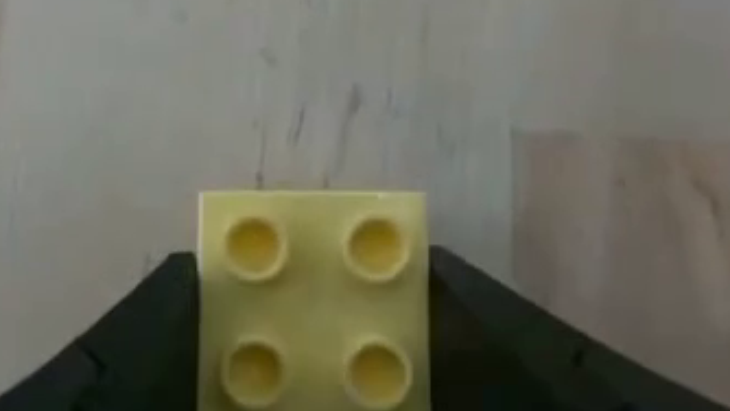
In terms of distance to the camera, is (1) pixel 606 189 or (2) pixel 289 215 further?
(1) pixel 606 189

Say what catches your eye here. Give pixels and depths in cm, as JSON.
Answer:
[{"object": "small yellow four-stud block", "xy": [313, 309], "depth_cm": 9.8}]

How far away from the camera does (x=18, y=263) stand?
10.9 cm

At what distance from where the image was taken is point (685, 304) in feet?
0.413

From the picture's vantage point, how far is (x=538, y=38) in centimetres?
12.5

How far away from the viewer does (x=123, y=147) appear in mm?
113

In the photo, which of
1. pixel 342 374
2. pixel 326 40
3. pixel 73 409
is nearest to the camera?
pixel 73 409

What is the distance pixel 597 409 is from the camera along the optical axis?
6.6 cm

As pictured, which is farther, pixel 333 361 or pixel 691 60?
pixel 691 60

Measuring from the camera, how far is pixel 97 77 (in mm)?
113

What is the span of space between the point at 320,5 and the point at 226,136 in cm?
2.8

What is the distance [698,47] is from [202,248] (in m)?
0.091

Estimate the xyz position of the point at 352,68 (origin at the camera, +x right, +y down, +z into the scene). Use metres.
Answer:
(-0.002, -0.023, 0.120)

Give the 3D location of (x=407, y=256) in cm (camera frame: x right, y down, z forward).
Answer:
(0.5, 0.7, 9.9)

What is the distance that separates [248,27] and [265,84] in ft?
0.034

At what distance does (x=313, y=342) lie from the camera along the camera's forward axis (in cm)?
9.7

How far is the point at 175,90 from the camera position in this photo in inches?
4.51
